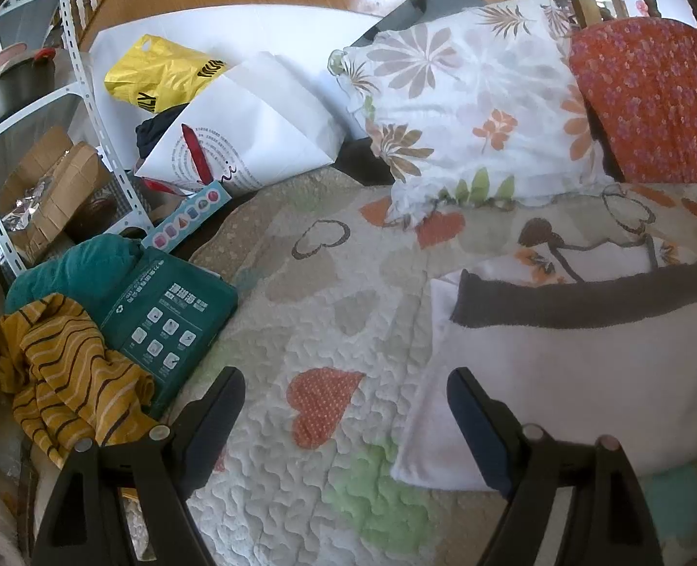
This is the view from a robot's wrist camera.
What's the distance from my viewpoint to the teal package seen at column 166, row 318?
36.6 cm
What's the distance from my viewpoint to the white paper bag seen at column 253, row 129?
54.4 cm
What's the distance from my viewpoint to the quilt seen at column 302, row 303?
39.8 cm
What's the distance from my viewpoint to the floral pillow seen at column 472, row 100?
39.3 cm
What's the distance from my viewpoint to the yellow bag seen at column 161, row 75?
44.3 cm
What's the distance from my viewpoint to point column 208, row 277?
42.1 cm
